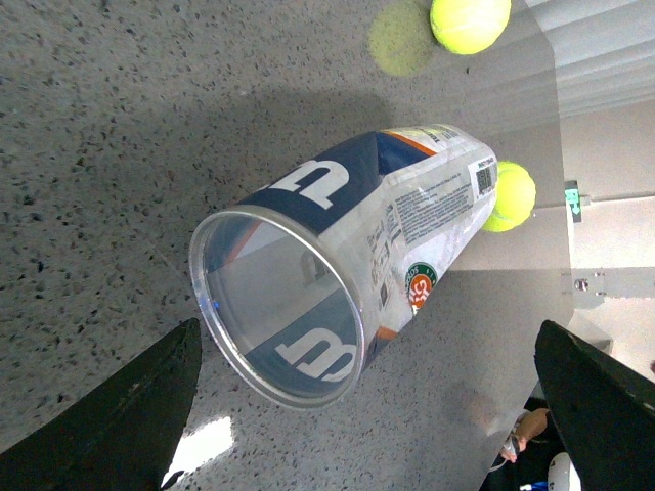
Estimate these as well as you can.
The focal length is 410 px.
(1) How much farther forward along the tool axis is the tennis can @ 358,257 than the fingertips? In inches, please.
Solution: about 1.2 inches
